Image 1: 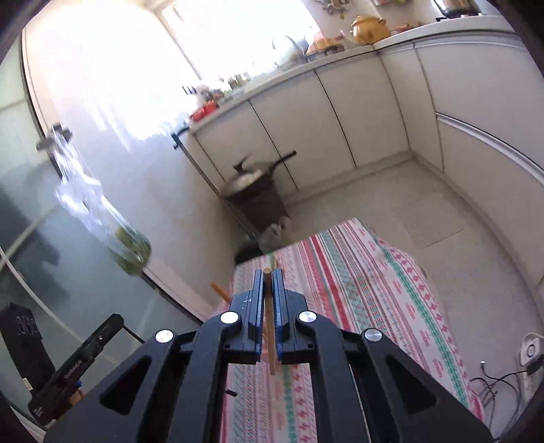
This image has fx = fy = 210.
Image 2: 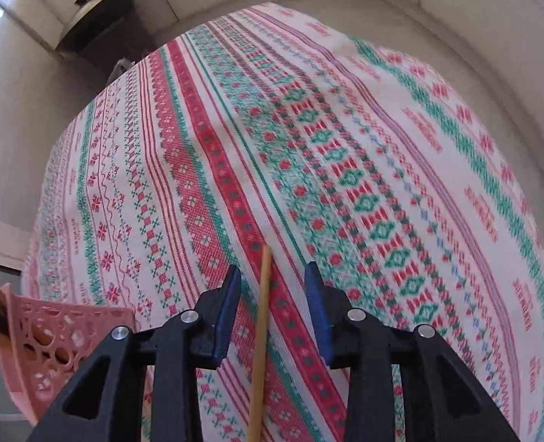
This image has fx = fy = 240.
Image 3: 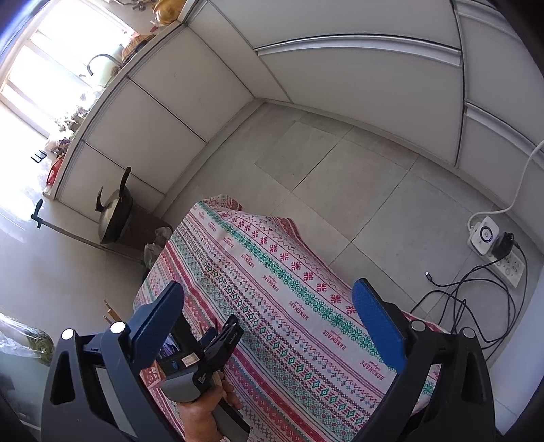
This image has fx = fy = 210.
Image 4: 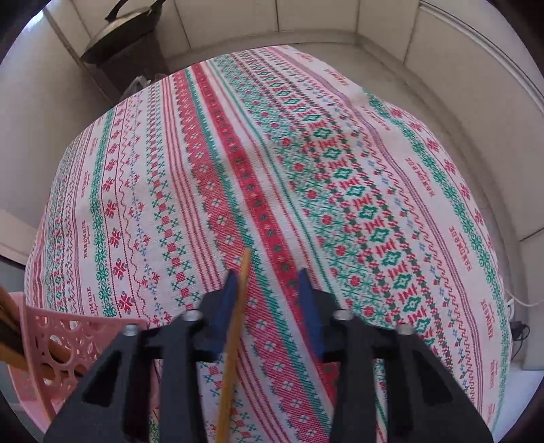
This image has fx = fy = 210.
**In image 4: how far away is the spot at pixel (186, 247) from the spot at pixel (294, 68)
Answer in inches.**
9.0 inches

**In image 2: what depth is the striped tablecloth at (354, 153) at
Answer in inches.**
5.4 inches

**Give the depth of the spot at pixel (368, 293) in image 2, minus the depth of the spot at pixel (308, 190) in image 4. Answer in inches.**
-1.1 inches

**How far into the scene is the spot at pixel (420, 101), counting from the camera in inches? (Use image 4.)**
21.1 inches

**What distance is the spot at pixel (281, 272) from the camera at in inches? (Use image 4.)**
5.0 inches

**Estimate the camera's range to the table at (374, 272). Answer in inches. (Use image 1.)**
17.4 inches

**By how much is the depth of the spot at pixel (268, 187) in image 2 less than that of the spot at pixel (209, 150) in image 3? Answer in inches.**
40.4 inches

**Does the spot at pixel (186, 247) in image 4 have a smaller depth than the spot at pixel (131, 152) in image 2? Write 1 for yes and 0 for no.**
1

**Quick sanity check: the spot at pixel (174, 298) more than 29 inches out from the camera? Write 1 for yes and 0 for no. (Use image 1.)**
0

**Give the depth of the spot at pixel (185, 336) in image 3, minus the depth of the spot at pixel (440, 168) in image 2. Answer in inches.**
3.9 inches

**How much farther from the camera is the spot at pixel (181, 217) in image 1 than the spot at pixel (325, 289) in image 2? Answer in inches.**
30.5 inches

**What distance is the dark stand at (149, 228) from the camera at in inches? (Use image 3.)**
38.2 inches

